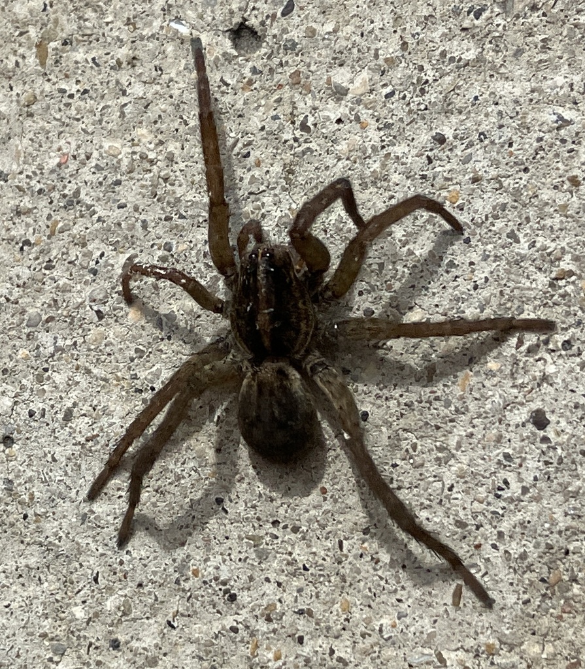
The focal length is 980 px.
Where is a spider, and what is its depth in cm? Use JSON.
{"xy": [284, 339], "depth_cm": 8.6}
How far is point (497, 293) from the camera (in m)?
0.09
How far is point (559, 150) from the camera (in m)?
0.09
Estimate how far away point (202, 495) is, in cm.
9.1
